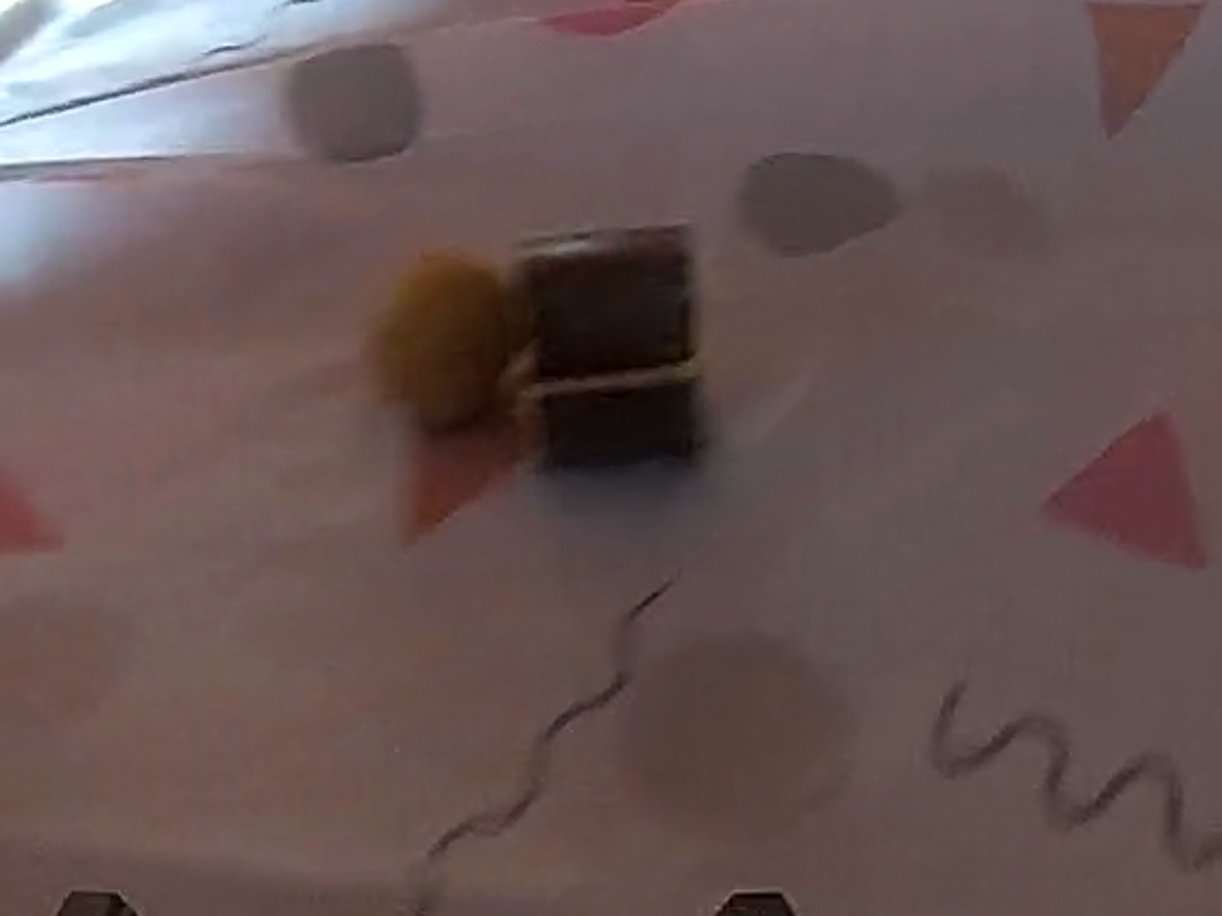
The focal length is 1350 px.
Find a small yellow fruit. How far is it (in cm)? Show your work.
Location: (453, 339)
Opposite edges: (425, 440), (463, 253)
Size in the image = √((463 - 425)² + (440 - 253)²) = 191 px
Physical size ≈ 3.1 cm
Depth = focal length · physical size / size in the image = 1350 · 3.1 / 191 = 21.9 cm
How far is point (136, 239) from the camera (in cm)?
26.9
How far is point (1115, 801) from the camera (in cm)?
15.0
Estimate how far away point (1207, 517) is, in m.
0.17
